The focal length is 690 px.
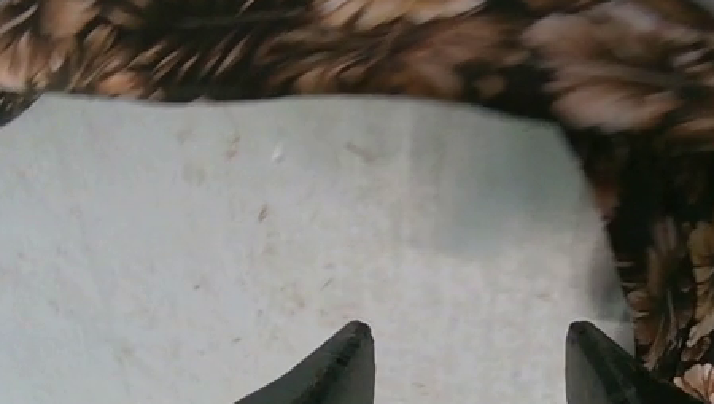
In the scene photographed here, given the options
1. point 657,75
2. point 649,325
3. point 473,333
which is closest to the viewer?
point 657,75

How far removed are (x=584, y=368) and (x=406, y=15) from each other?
0.225 ft

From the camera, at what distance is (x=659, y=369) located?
13.1 centimetres

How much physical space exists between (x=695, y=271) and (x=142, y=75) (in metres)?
0.101

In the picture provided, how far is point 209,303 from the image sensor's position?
0.212 meters

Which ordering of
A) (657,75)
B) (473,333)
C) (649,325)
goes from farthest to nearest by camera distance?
(473,333) → (649,325) → (657,75)

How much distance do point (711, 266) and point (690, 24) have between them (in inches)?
2.40

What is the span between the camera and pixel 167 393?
248 millimetres

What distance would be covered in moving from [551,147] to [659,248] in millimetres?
29

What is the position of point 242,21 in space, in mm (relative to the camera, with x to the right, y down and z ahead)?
(-14, -23, 95)

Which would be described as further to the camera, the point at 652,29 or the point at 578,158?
the point at 578,158

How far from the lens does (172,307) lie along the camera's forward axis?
222 mm

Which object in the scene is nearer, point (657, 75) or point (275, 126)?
point (657, 75)

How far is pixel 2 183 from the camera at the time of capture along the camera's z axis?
23.3 cm

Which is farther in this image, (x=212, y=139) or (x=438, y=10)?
(x=212, y=139)

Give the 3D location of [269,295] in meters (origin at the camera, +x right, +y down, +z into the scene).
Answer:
(-0.024, 0.026, 0.197)

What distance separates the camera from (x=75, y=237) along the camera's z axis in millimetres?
229

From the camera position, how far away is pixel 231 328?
213mm

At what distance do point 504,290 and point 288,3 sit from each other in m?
0.090

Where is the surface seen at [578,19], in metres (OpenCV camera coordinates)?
(0.025, -0.020, 0.075)

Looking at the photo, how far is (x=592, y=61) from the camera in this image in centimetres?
6.9

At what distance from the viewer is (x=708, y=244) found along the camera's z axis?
12.1cm

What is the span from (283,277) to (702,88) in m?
0.138
